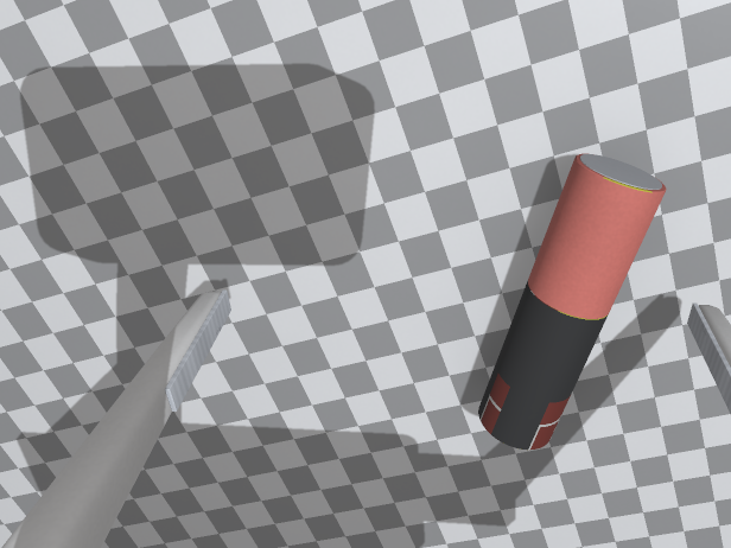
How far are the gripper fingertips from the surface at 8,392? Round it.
roughly 13 cm
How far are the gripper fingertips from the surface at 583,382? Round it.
roughly 4 cm
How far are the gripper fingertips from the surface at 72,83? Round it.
roughly 9 cm
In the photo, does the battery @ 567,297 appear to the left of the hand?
no
